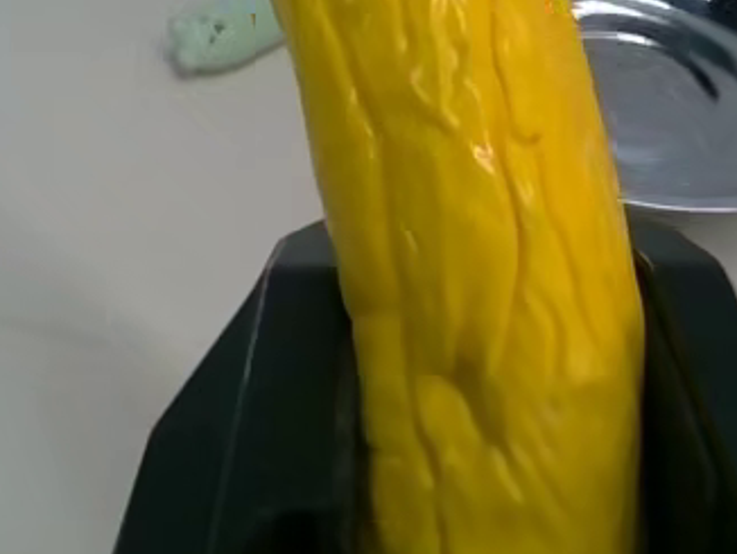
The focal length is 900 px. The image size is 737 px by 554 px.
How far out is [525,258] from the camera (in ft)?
0.20

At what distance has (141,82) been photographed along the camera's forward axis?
31.3 centimetres

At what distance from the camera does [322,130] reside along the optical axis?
0.212 ft

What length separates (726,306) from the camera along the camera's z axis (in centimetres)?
6.8

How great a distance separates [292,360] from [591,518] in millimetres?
23

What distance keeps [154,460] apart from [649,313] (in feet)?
0.12

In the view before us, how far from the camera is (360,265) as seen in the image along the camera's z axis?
6.3 cm

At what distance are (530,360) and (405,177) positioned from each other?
15 mm

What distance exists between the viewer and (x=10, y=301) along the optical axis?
25.5 centimetres

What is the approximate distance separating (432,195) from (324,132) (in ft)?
0.03

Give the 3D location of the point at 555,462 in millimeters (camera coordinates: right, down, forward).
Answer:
(12, 12, 60)

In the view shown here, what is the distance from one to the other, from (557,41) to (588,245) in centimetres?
1.6

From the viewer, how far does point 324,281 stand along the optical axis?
0.07 metres

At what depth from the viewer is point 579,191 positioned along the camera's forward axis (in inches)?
2.47

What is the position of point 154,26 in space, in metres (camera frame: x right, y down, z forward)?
(-0.081, -0.095, 0.332)

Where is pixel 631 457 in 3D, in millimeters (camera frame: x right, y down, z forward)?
(19, 13, 64)

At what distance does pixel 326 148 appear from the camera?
64 millimetres
